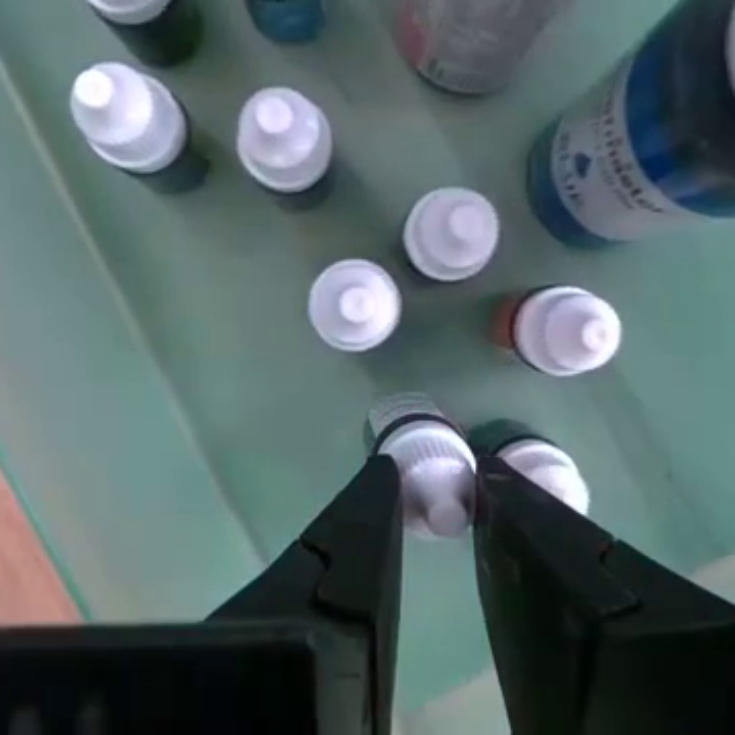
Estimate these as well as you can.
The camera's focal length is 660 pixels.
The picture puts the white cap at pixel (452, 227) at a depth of 5in.
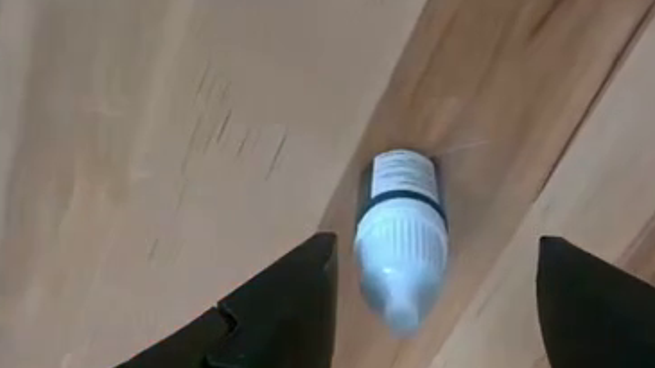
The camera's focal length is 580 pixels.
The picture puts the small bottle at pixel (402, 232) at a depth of 4in.
